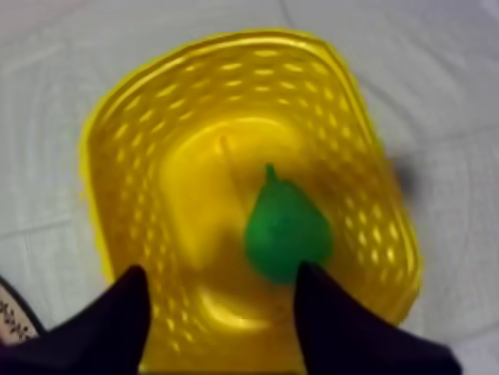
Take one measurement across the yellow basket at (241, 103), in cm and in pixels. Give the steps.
True size ≈ 17.7 cm
Opposite edges: (103, 267), (382, 149)
Size in pixels = √((382 - 103)² + (267 - 149)²) = 303 px
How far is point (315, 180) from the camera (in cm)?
31.2
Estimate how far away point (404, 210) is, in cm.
20.5
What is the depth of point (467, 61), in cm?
31.2
